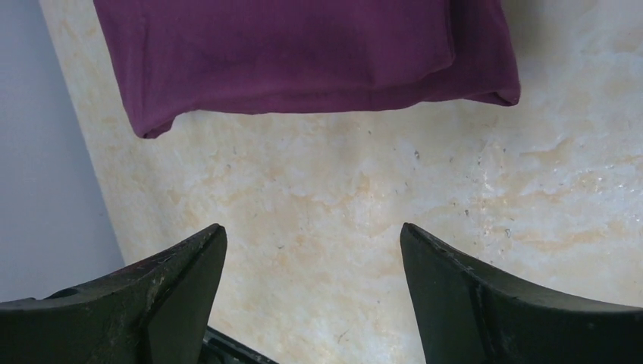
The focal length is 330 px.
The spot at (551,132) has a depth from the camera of 20 centimeters.
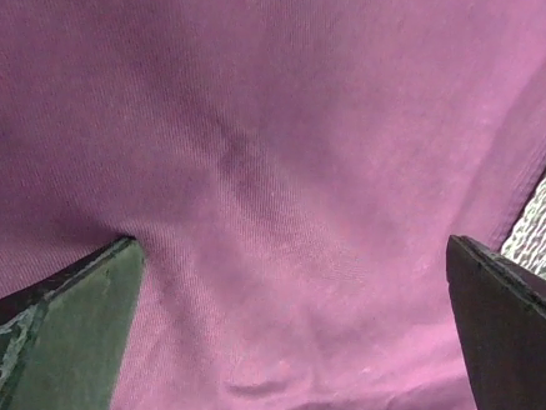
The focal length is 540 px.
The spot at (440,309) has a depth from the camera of 25 centimeters.
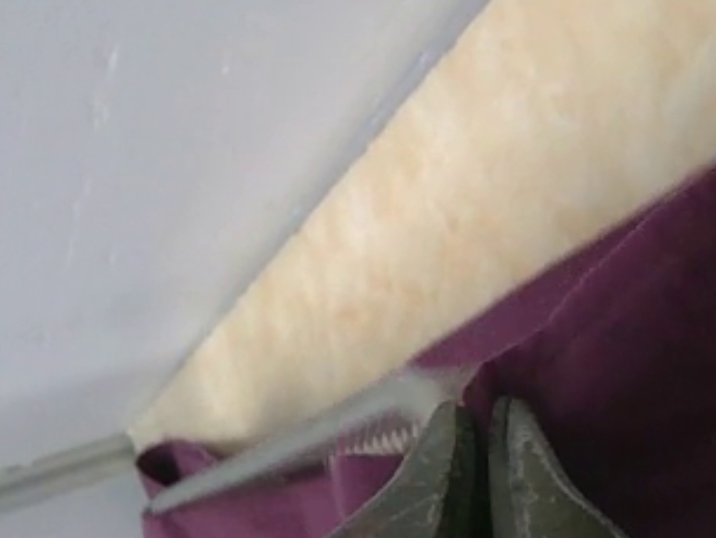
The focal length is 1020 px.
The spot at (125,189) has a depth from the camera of 34 centimeters.
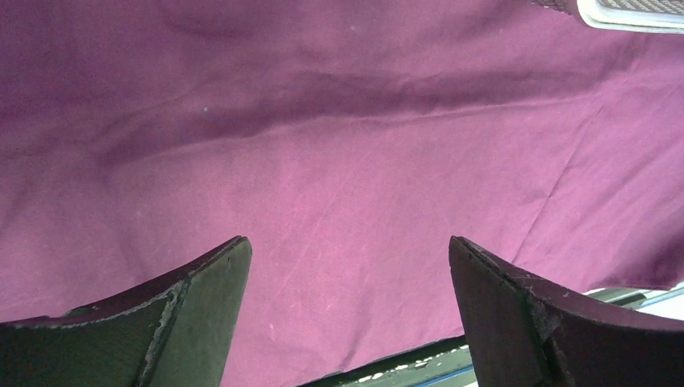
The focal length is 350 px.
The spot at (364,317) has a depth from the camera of 30 centimeters.
